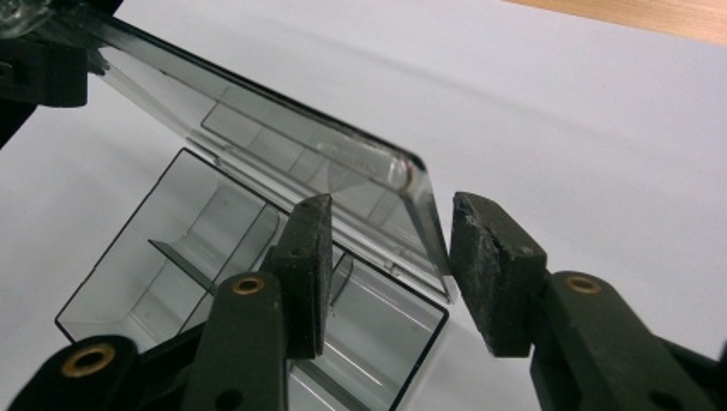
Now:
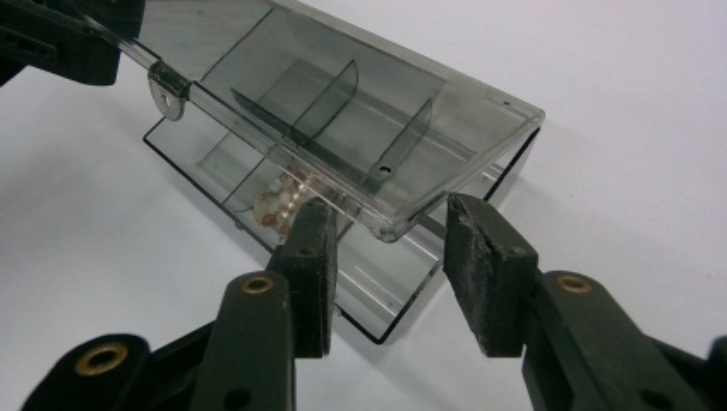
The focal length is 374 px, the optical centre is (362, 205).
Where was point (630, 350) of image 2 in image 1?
on the gripper
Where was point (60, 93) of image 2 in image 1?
[0, 223]
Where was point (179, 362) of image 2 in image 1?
on the gripper
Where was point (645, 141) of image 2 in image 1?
hidden
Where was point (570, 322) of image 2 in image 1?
on the gripper
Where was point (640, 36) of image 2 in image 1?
[575, 147]
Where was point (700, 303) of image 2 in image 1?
out of view
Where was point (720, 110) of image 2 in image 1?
[660, 244]
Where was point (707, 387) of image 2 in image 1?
on the gripper
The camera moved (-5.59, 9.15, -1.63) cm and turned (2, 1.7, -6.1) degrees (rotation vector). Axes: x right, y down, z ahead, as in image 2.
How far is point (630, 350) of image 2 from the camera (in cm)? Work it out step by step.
In image 1: it moves with the camera, so can't triangulate
Depth by eye ≈ 5.5 cm
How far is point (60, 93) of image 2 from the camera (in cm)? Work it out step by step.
In image 1: (0, 223)
Lens distortion: small
Without the rotation = (0, 223) rotated by (-2, -1.7, 6.1) degrees = (-23, 196)
Disparity in y = 196 - 93 = 103 px
Pixels from centre = 196 - 205 = -9 px
Depth = (focal length × move down - pixels from centre × move ahead) / disparity = (374 × 9.15 - (-9) × (-1.63)) / 103 = (3422.1 - 14.67) / 103 = 3407.43 / 103 = 33.1 cm
